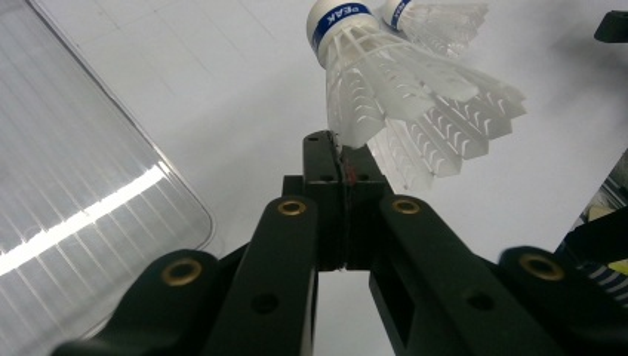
Report the depth value at pixel x=36, y=181. (in millimetres)
Answer: In this image, the depth of pixel x=36, y=181 is roughly 192 millimetres.
Between pixel x=467, y=206 and pixel x=369, y=111, what's the distance, in millimetres?
Answer: The straight-line distance between pixel x=467, y=206 and pixel x=369, y=111 is 188 millimetres.
Please determine how far apart pixel x=280, y=146 and pixel x=344, y=186 are. (in millimetres)
Answer: Between pixel x=280, y=146 and pixel x=344, y=186, the distance is 148 millimetres.
If you measured from the camera, would pixel x=280, y=146 or pixel x=483, y=88 be closer?
Answer: Comparing pixel x=280, y=146 and pixel x=483, y=88, the smaller distance from the camera belongs to pixel x=483, y=88.
Tell me which of pixel x=344, y=186 and pixel x=467, y=206 sits nearer to the lens.
Answer: Between pixel x=467, y=206 and pixel x=344, y=186, the nearer to the camera turns out to be pixel x=344, y=186.
depth from camera for pixel x=408, y=57
(in millimetres)
Answer: The distance between the lens and pixel x=408, y=57 is 100 millimetres.
